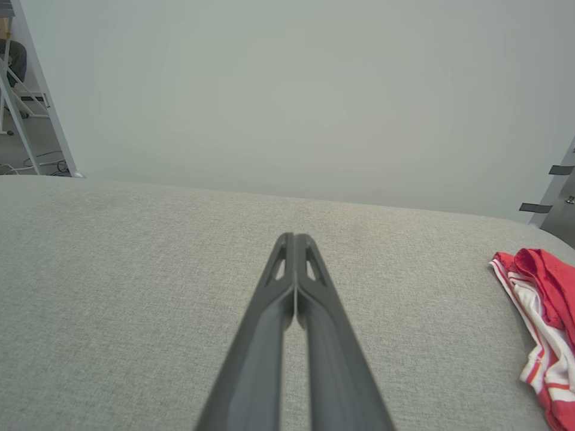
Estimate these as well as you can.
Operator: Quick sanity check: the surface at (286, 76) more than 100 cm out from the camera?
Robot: Nope
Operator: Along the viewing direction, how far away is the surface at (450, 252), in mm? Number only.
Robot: 364
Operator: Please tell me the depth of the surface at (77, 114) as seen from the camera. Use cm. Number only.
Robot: 73.0
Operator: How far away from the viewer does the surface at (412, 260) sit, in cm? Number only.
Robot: 34.5
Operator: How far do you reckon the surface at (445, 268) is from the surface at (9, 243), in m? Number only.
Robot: 0.518
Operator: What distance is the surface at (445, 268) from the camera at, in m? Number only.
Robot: 0.338
